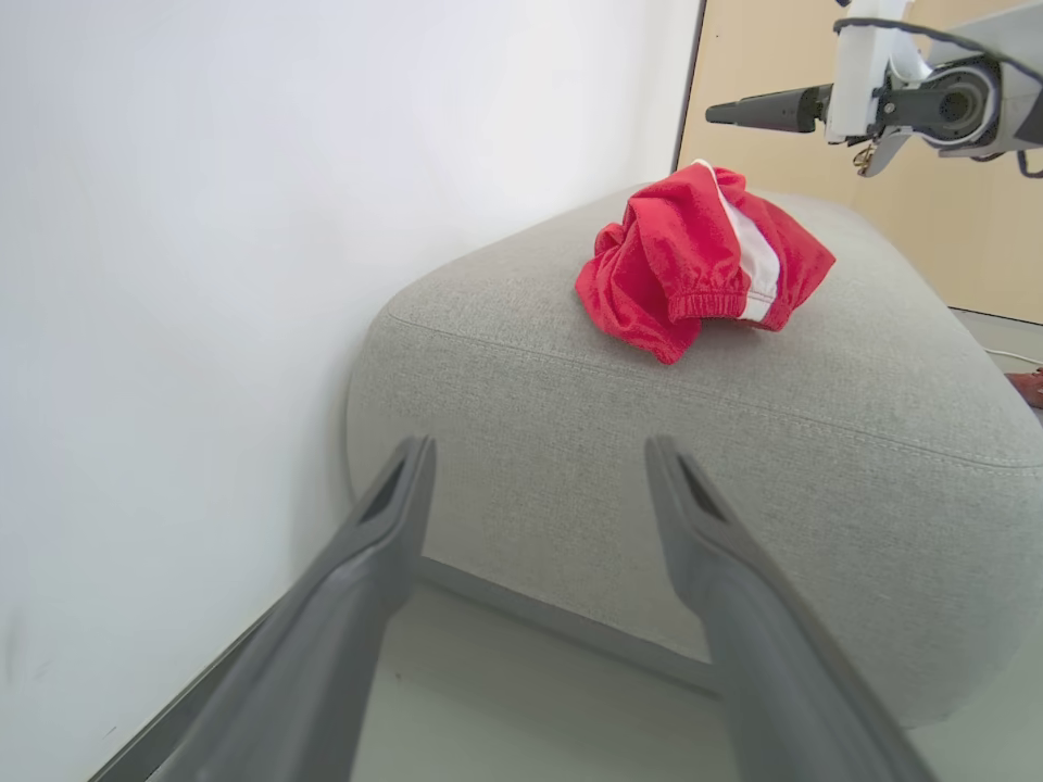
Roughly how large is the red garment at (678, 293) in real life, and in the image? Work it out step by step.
True size ~ 13.1 cm
Endpoints: (635, 345), (759, 199)
Size in the image = sqrt((759 - 635)**2 + (345 - 199)**2) = 192 px
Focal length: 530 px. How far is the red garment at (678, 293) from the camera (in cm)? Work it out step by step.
Depth = focal length * true size / size in the image = 530 * 13.1 / 192 = 36.2 cm
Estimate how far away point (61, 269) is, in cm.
27.6
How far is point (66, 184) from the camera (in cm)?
26.7
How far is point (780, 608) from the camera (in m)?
0.07
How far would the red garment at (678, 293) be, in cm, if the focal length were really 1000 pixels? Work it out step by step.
Depth = focal length * true size / size in the image = 1000 * 13.1 / 192 = 68.2 cm
